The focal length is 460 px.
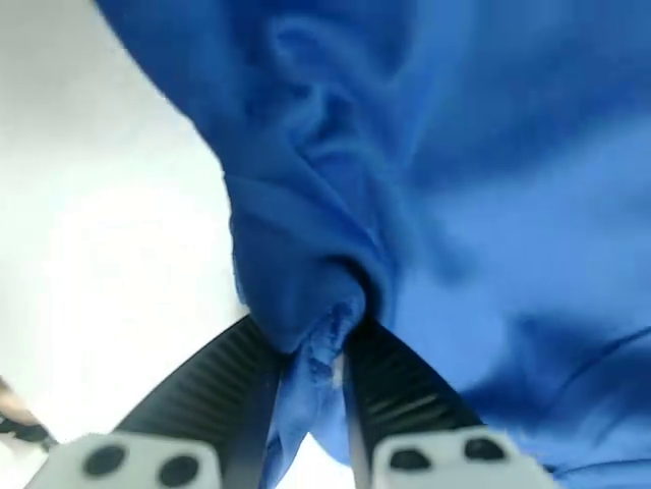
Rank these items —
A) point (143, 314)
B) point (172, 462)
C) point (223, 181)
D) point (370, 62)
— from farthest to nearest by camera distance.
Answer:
1. point (143, 314)
2. point (223, 181)
3. point (370, 62)
4. point (172, 462)

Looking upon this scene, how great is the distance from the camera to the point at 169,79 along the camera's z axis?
123mm

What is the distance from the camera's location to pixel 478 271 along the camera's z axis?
0.138m

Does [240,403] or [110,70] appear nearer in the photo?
[240,403]

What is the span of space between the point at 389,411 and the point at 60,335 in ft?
0.516

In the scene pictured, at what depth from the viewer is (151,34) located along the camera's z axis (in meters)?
0.117

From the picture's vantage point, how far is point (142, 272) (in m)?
0.162

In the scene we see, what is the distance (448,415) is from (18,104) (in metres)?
0.147

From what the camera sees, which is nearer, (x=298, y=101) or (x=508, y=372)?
(x=298, y=101)

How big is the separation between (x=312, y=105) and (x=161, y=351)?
11.8 centimetres

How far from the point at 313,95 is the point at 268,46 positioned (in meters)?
0.016

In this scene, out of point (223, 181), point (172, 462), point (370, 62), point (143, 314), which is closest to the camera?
point (172, 462)

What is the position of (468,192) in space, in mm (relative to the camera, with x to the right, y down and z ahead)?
(36, -14, 126)

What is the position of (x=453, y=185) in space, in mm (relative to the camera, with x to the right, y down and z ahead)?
(32, -16, 125)

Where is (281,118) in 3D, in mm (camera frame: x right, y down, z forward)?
(-14, -33, 121)

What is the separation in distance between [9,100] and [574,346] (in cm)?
18.9

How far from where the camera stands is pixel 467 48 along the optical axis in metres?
0.107

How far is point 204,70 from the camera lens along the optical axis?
0.391ft

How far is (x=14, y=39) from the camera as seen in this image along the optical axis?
127 millimetres

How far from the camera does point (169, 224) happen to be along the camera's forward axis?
150 millimetres

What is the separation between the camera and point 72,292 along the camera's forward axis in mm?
173

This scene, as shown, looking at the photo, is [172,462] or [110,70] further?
[110,70]

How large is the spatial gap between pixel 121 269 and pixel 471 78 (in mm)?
130
